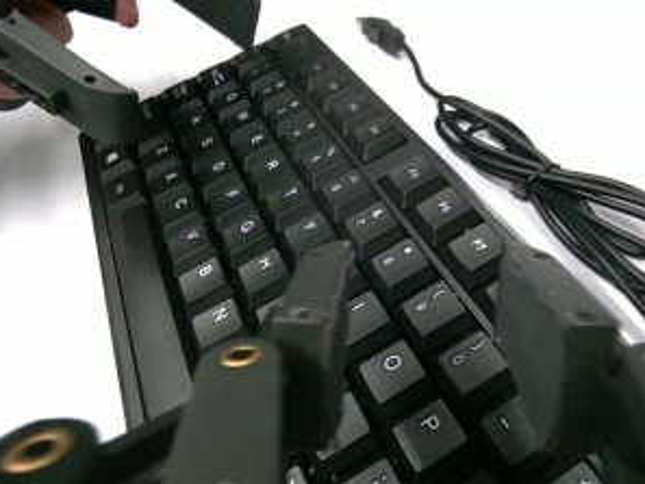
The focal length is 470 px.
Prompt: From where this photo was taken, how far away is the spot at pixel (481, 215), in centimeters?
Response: 14.7

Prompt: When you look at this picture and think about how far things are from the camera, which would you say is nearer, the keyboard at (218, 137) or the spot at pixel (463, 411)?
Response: spot at pixel (463, 411)

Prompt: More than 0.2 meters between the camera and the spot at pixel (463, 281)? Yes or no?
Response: No.

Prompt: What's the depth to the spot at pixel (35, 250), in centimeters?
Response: 22.3

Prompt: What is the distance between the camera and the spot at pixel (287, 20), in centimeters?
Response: 29.8

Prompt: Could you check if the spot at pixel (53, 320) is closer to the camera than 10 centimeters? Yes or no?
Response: No.

